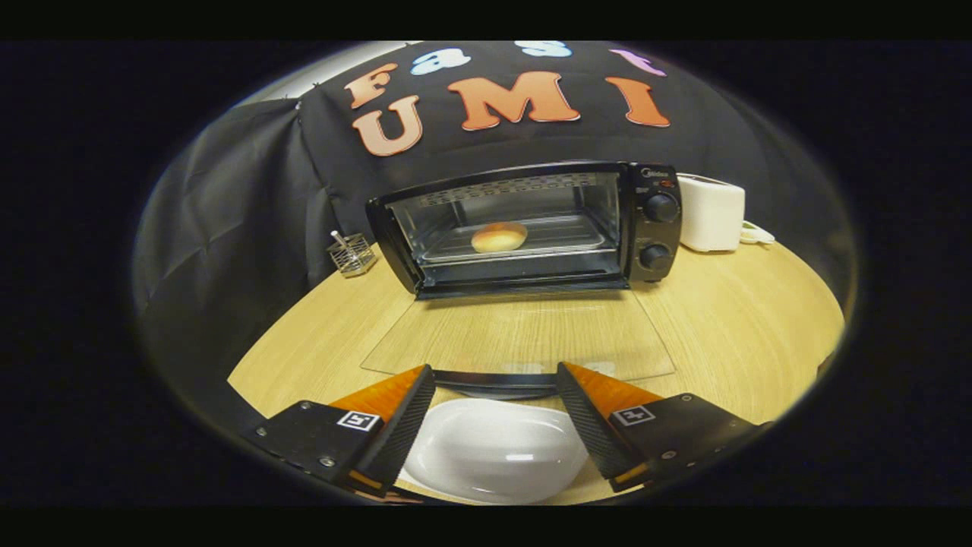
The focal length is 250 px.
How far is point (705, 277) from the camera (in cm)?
26.6
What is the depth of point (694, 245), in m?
0.32
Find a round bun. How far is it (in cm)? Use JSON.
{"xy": [501, 236], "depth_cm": 32.1}
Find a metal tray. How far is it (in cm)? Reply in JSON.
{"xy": [558, 234], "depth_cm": 34.6}
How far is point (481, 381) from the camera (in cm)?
19.5
